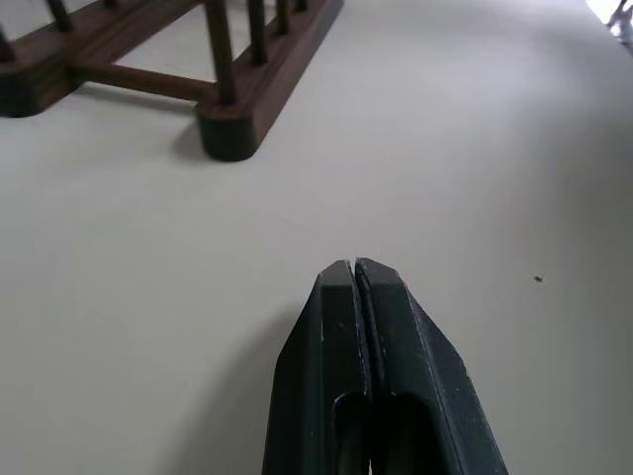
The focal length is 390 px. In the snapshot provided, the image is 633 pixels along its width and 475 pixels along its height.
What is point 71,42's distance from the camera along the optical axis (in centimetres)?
18.9

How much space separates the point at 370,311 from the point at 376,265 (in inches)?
0.78

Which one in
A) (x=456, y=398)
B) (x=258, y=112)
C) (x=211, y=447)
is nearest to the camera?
(x=456, y=398)

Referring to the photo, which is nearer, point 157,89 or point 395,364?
point 395,364

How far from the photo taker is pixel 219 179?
6.24 inches

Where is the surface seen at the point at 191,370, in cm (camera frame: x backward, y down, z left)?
(-10.4, 3.5, 3.3)

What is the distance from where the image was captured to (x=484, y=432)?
0.06 meters

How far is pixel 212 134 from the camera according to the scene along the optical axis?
15.4 centimetres

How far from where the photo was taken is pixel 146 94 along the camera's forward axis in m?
0.20

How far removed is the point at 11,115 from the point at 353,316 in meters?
0.20

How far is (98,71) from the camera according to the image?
185 mm

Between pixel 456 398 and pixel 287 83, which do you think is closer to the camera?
pixel 456 398

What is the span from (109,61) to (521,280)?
228 millimetres

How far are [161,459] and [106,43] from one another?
8.37 inches

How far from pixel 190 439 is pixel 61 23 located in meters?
0.21

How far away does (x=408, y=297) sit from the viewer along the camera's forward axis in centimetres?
7.5

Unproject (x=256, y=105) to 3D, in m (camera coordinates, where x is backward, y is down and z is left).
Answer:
(-0.158, -0.055, 0.024)

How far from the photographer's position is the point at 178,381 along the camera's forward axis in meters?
0.10

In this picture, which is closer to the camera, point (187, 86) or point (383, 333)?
point (383, 333)

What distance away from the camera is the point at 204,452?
89mm

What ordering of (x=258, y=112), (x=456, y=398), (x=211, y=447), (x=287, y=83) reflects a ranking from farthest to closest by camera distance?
(x=287, y=83) > (x=258, y=112) > (x=211, y=447) > (x=456, y=398)

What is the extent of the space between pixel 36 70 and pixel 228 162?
0.10m

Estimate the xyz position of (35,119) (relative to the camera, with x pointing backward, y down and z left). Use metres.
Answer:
(-0.177, -0.056, 0.129)
